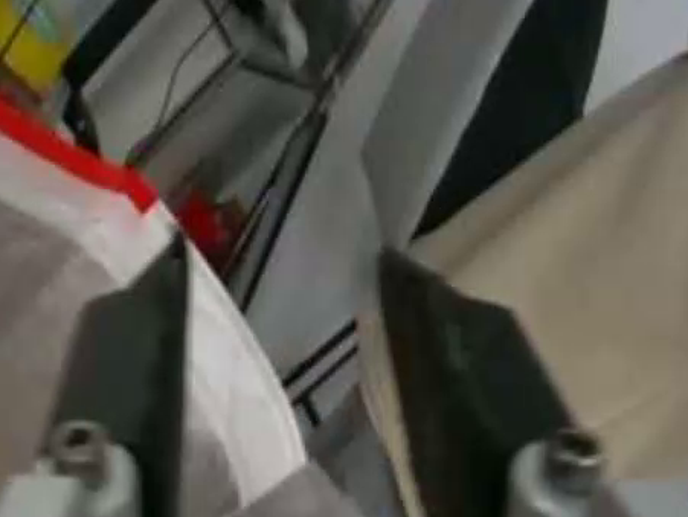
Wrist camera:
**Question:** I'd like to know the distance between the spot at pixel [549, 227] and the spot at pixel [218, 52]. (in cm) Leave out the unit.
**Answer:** 105.8

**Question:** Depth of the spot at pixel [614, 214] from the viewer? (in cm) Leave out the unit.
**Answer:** 83.0

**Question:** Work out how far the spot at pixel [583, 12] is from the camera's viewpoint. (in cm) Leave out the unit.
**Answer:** 147.8

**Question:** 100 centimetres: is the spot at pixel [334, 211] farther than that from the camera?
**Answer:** Yep

